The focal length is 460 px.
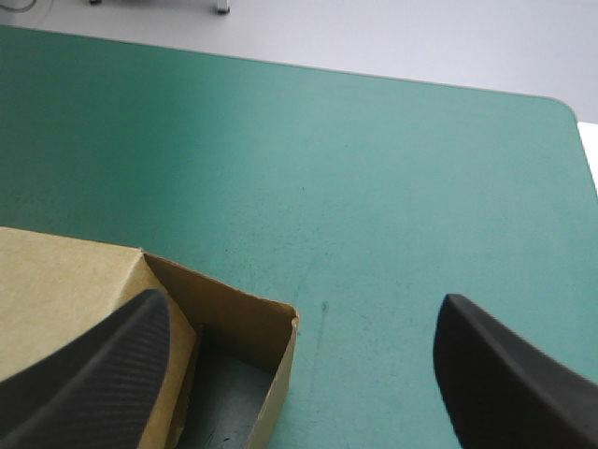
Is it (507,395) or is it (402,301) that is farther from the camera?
(402,301)

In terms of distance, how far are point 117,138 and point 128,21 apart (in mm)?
1714

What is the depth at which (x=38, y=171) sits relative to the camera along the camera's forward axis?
1.720 feet

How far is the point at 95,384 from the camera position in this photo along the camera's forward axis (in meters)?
0.082

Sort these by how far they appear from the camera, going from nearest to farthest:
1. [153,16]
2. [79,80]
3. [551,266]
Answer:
[551,266] → [79,80] → [153,16]

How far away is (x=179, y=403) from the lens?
392 mm

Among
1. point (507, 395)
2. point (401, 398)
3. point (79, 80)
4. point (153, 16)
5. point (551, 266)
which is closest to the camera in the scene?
point (507, 395)

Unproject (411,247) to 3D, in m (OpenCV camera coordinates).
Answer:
(0.123, 0.048, 0.501)

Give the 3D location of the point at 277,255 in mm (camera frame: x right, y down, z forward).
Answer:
(-22, 56, 485)

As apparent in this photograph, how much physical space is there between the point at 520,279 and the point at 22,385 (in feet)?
1.641

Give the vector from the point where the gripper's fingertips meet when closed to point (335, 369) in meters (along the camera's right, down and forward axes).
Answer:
(0.033, 0.120, 0.303)

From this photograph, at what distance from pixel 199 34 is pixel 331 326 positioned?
1716 millimetres

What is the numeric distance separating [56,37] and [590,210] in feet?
2.388

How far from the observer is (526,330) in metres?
0.457

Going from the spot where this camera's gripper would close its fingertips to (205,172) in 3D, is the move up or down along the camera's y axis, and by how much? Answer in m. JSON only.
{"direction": "up", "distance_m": 0.067}

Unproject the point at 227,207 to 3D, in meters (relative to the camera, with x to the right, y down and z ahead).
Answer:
(-0.078, 0.005, 0.514)

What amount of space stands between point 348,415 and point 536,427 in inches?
14.23

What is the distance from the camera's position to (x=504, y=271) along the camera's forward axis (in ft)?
1.614

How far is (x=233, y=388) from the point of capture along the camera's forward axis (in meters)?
0.411

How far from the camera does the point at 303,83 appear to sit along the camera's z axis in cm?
63.4

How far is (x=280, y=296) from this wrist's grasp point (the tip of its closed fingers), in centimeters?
34.4

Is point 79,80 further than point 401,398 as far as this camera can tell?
Yes

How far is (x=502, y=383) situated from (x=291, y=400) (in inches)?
13.89

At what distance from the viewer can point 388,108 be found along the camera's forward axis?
0.618m

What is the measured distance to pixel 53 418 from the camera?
0.222 feet

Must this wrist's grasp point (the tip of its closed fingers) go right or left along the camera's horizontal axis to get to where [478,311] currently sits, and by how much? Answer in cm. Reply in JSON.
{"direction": "right", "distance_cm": 4.1}

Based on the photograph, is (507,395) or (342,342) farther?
(342,342)
